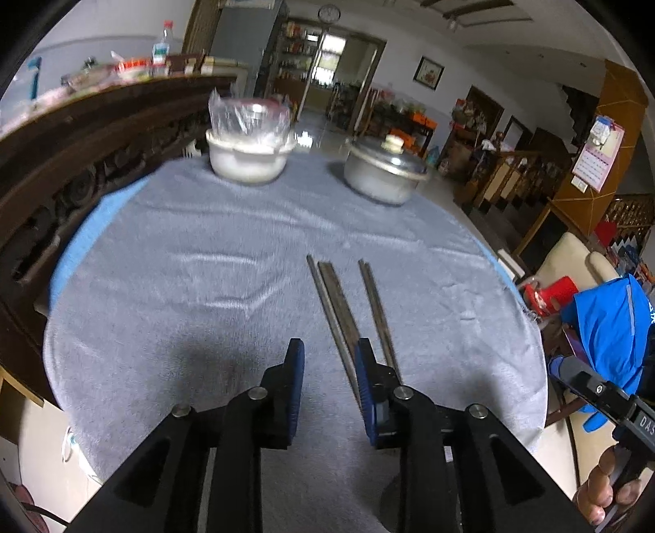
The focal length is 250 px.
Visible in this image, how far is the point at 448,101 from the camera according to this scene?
343.4 cm

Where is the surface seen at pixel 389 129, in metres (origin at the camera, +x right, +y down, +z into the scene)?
(1.054, -2.580, 3.630)

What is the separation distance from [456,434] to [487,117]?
582.7 cm

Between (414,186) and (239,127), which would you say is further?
(414,186)

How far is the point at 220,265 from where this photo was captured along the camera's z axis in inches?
11.06

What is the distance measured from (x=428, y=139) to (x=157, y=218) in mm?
4232

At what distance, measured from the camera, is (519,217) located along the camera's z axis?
2.361 meters

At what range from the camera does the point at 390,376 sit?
0.299ft

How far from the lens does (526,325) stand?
38.3cm

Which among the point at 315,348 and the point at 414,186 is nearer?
the point at 315,348

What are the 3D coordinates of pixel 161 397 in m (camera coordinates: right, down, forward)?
(-0.138, 0.097, 0.161)

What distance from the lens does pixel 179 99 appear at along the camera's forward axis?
1.274 feet

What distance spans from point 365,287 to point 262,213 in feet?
0.645

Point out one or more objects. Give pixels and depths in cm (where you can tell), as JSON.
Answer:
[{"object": "carved wooden sideboard", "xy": [62, 164]}, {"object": "lidded metal pot", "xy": [383, 172], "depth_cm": 47.6}]

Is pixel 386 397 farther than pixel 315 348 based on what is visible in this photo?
No

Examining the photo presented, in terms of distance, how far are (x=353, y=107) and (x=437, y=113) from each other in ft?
5.276

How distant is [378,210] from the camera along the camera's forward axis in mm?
510

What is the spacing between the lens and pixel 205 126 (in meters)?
0.615
